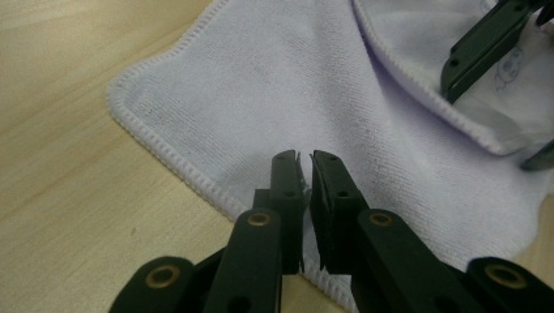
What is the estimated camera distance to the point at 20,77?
0.382ft

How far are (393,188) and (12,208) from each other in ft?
0.47

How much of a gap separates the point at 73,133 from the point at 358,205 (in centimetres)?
11.2

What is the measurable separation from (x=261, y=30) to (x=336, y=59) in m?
0.04

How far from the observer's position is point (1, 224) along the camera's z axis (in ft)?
0.31

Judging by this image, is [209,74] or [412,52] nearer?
[209,74]

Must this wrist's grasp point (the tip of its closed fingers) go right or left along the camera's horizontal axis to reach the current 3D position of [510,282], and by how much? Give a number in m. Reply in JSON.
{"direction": "right", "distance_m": 0.034}

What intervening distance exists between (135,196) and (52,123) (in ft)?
0.15

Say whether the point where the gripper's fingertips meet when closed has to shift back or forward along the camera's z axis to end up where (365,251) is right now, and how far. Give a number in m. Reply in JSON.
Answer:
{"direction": "back", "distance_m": 0.052}

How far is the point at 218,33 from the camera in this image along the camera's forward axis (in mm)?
142

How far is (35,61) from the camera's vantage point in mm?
121

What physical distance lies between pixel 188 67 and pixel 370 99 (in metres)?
0.08

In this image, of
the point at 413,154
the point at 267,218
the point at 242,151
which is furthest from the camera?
the point at 413,154

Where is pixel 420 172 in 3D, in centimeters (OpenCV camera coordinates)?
(6.9, 0.8, 13.6)

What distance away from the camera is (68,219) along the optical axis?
0.10m

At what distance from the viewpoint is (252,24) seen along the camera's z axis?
15.3cm

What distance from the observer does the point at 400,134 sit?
155mm

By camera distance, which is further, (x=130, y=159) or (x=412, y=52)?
(x=412, y=52)

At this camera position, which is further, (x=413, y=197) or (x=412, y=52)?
(x=412, y=52)

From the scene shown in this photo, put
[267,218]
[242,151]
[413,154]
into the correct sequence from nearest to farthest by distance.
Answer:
[267,218], [242,151], [413,154]

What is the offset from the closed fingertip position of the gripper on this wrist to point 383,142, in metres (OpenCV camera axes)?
(0.037, -0.014, 0.011)

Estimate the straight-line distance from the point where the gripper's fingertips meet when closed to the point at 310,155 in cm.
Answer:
0.9

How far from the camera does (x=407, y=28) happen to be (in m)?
0.19

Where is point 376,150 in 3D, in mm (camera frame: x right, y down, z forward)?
(43, -3, 123)

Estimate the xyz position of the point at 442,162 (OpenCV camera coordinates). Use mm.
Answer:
(92, 3, 157)

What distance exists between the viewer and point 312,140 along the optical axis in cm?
12.3

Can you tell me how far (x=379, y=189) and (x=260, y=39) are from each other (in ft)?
0.32
